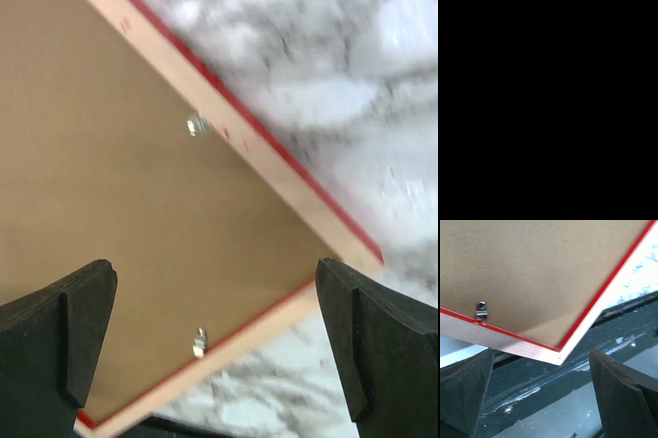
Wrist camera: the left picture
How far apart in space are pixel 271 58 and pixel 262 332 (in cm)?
18.4

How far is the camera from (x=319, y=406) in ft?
0.918

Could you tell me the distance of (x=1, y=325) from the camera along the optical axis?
8.1 centimetres

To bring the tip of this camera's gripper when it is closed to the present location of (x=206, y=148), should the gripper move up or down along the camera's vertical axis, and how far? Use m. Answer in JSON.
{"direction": "up", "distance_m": 0.064}

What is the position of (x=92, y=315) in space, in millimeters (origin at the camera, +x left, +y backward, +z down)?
(44, -125, 33)

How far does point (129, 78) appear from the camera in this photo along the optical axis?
0.709 ft

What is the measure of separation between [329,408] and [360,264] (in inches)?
5.32

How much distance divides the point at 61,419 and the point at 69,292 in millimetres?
36

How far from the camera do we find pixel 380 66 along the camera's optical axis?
178mm

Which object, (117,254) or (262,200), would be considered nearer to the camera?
(262,200)

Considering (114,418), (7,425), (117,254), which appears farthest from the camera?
(114,418)

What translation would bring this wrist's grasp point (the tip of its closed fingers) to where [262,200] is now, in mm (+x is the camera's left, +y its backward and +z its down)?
(-29, -74, -32)

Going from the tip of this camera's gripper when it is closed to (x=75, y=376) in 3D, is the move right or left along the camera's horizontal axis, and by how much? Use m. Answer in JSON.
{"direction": "left", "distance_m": 0.043}

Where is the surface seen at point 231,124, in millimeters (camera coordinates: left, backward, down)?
(-8, -207, -54)

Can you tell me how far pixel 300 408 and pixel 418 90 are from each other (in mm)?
247

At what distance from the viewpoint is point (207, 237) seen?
0.805 feet

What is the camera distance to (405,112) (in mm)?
183

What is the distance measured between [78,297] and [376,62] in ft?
0.570

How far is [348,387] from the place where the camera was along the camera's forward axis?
0.112 m

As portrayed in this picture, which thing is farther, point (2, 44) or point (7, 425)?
point (2, 44)

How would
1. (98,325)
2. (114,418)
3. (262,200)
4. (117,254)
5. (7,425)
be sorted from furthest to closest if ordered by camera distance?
(114,418) → (117,254) → (262,200) → (98,325) → (7,425)

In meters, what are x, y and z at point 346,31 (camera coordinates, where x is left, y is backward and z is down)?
(-0.064, -0.176, -0.094)

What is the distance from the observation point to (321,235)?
22.0cm

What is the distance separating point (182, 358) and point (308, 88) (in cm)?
22.8

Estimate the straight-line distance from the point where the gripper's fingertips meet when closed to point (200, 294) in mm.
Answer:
123

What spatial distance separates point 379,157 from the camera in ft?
0.639
